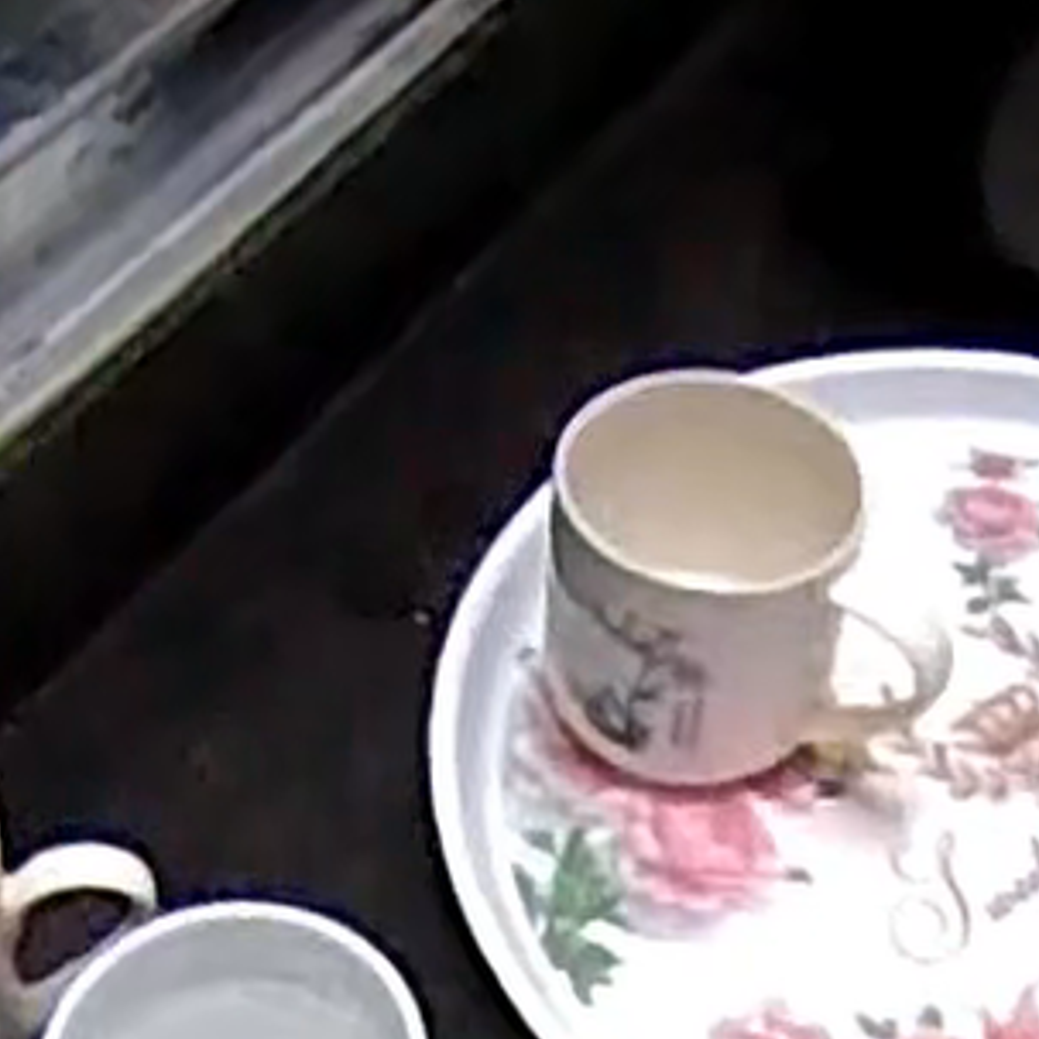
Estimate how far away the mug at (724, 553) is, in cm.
67.4
